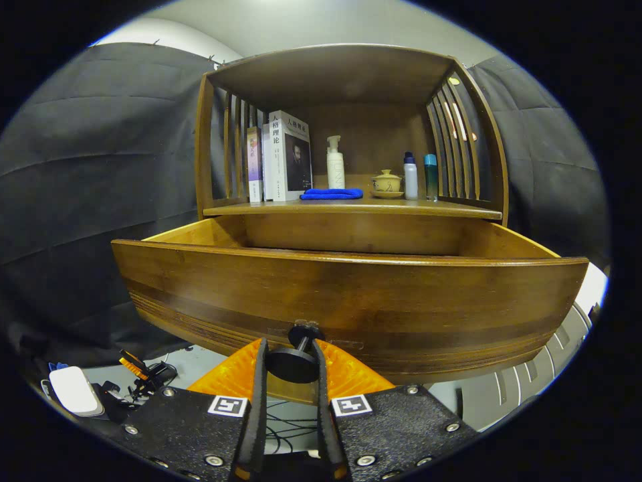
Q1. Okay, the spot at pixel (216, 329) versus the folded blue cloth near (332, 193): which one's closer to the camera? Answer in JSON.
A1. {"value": "spot at pixel (216, 329)"}

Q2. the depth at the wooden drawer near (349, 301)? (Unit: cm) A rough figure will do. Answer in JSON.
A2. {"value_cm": 14}

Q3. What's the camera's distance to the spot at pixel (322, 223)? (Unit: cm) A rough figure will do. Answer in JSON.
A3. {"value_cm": 44}

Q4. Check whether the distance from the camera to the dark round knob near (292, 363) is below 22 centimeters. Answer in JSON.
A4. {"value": true}

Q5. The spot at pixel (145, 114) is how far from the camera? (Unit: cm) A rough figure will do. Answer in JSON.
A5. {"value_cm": 59}

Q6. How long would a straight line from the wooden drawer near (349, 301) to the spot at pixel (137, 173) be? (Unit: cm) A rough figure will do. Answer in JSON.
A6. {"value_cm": 98}

